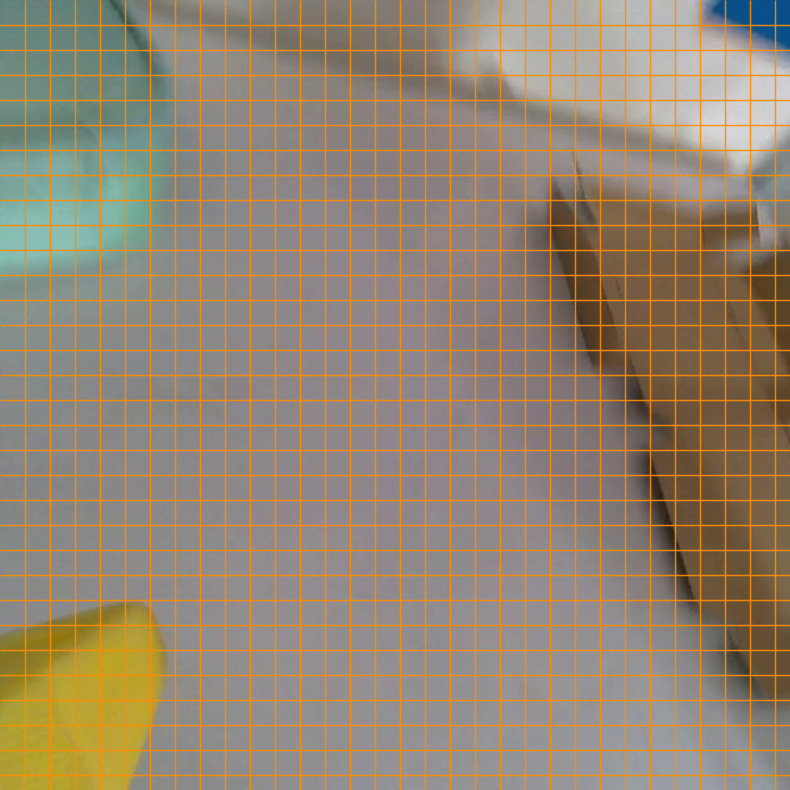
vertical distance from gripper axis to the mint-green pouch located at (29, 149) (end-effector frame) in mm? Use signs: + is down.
-49

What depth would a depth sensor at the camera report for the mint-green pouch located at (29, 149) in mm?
262

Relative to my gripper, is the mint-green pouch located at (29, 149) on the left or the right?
left

